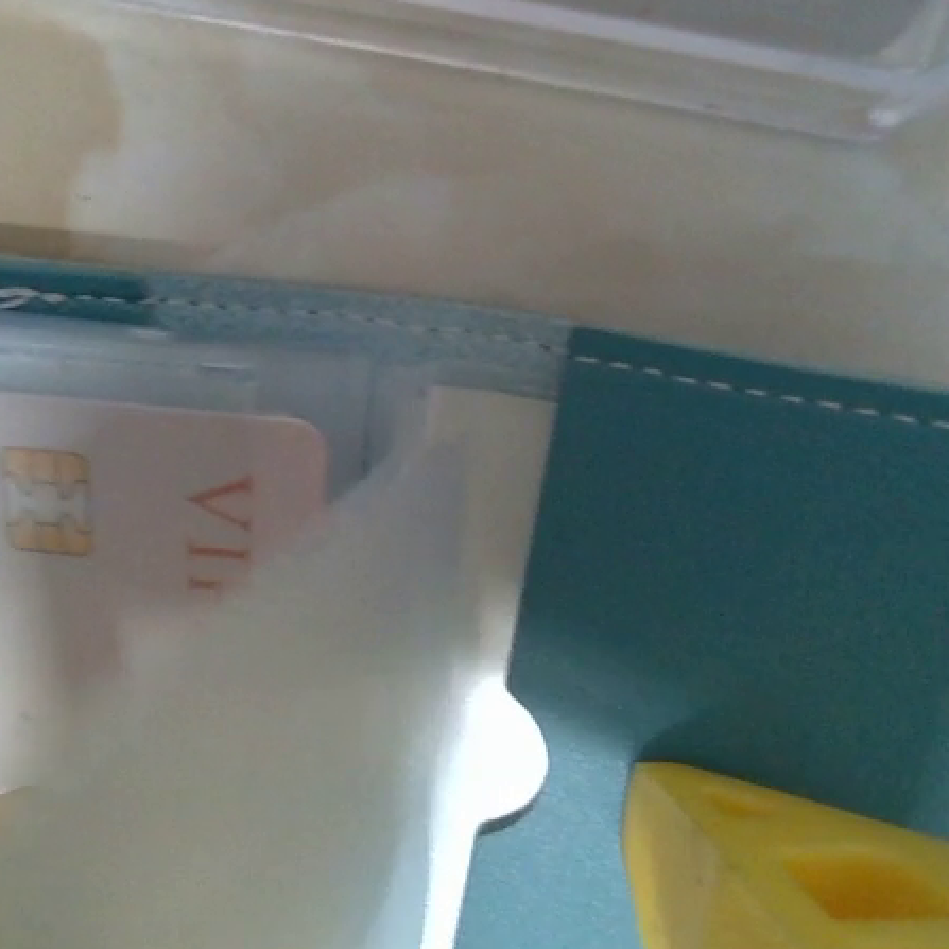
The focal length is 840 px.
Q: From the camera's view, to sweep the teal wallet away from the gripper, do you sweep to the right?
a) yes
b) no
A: a) yes
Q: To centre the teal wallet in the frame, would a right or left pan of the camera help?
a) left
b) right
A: b) right
